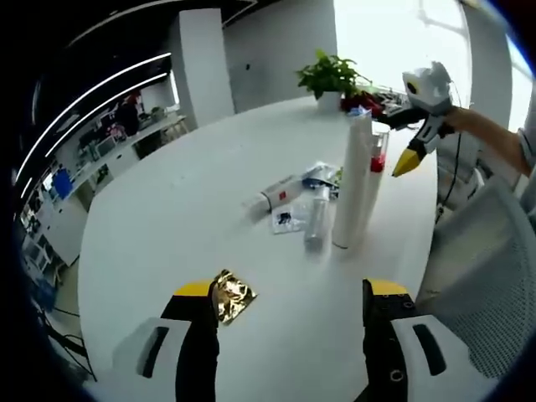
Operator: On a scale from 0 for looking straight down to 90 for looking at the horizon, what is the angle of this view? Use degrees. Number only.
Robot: 51
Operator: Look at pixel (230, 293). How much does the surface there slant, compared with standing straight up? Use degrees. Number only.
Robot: 90
